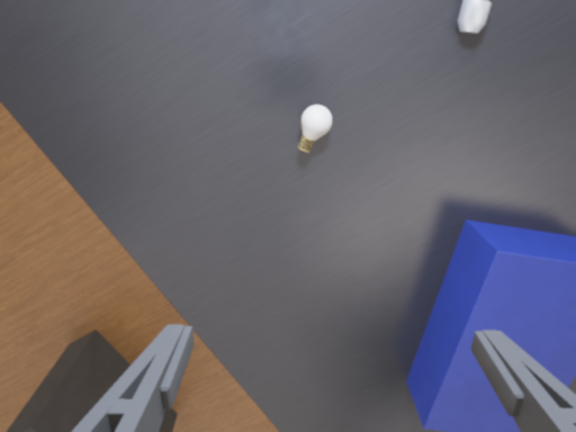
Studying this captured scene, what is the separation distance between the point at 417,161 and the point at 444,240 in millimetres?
92

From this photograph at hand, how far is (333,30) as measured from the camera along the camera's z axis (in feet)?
1.098

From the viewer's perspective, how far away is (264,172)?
0.383 metres

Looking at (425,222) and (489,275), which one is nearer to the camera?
(489,275)

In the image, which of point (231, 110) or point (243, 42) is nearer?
point (243, 42)

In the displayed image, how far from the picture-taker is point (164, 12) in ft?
1.078

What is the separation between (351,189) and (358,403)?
28.3 centimetres

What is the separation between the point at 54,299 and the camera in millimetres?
1530

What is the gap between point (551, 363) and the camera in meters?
0.392

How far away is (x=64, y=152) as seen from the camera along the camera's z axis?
0.373 m

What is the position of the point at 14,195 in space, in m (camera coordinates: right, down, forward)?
(-0.929, -0.071, 1.363)

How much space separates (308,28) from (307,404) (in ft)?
1.395

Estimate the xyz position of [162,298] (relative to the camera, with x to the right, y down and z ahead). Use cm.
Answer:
(-47.8, 31.5, 153.2)

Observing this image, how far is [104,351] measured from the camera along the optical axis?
156.1 cm

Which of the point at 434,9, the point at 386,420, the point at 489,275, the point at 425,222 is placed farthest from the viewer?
the point at 386,420

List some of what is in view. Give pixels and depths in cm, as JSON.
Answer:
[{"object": "bulb", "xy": [314, 125], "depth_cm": 33.9}, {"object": "plug", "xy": [474, 15], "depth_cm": 31.2}, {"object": "box", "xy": [502, 297], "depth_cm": 36.1}]

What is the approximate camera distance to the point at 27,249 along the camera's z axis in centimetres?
144.4

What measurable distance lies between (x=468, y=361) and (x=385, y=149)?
221 millimetres
